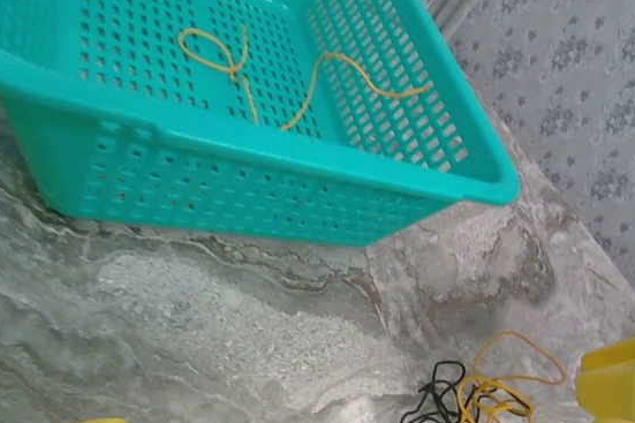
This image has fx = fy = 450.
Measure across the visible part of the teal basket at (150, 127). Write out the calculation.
Physical span ≈ 24.1 cm
Edges: (10, 121), (488, 121)
Span in the image = 488 − 10 = 478 px
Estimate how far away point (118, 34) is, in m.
0.298
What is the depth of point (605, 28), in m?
0.568
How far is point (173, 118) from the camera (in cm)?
14.3
